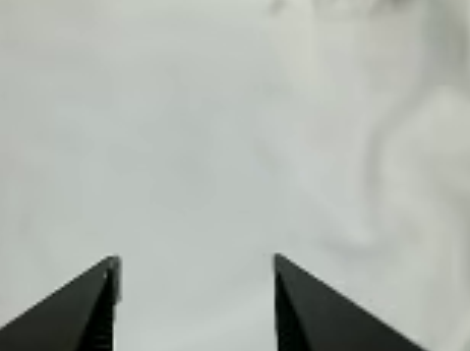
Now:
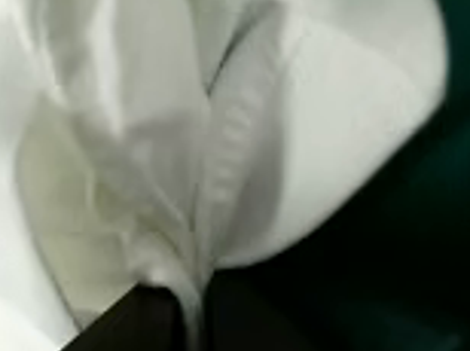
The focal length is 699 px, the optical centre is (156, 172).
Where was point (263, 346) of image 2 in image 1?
on the gripper
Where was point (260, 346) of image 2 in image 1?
on the gripper
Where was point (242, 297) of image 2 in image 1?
on the gripper
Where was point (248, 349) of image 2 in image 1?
on the gripper
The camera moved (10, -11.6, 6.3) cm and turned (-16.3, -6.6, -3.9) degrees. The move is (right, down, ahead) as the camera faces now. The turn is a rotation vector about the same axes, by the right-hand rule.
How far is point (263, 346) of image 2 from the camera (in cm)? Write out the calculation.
In image 1: it moves with the camera, so can't triangulate
Depth by eye ≈ 11.9 cm
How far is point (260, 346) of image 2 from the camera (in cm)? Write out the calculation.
In image 1: it moves with the camera, so can't triangulate
Depth by eye ≈ 11.9 cm
